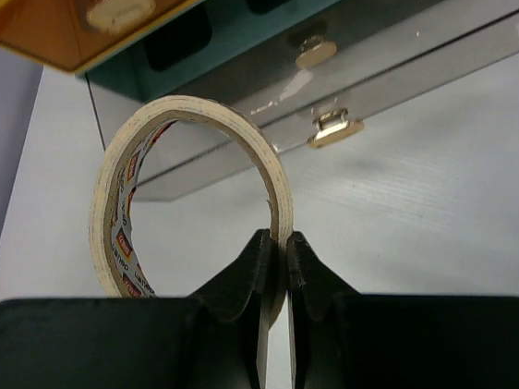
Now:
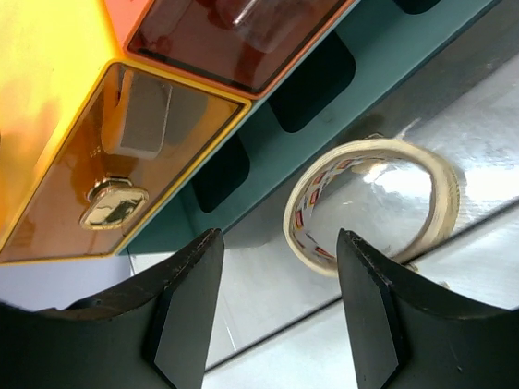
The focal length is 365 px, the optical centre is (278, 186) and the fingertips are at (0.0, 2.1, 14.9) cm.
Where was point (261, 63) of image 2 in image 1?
out of view
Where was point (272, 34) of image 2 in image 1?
out of view
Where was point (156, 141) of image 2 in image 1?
out of view
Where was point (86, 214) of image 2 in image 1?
[92, 11]
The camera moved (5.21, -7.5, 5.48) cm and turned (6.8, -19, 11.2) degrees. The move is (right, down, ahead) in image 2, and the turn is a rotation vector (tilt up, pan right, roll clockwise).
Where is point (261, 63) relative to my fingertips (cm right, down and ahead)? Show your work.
In image 1: out of view, so can't triangulate
Depth ≈ 16.0 cm
Right of the camera = (x − centre x) × depth ÷ focal length = (261 − 278) × 16.0 ÷ 365 = -0.7 cm
Down from the camera = (y − centre y) × depth ÷ focal length = (63 − 186) × 16.0 ÷ 365 = -5.4 cm
From the fingertips = (right, down, depth) − fingertips = (-0.7, -5.4, 16.0) − (0.0, 2.1, 14.9) = (-0.7, -7.5, 1.1) cm
Between the fingers? no
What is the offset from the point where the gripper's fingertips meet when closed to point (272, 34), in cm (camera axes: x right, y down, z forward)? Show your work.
In image 1: out of view, so can't triangulate
Depth ≈ 14.8 cm
Right of the camera = (x − centre x) × depth ÷ focal length = (272 − 278) × 14.8 ÷ 365 = -0.2 cm
Down from the camera = (y − centre y) × depth ÷ focal length = (34 − 186) × 14.8 ÷ 365 = -6.2 cm
From the fingertips = (right, down, depth) − fingertips = (-0.2, -6.2, 14.8) − (0.0, 2.1, 14.9) = (-0.2, -8.3, -0.1) cm
Between the fingers? no
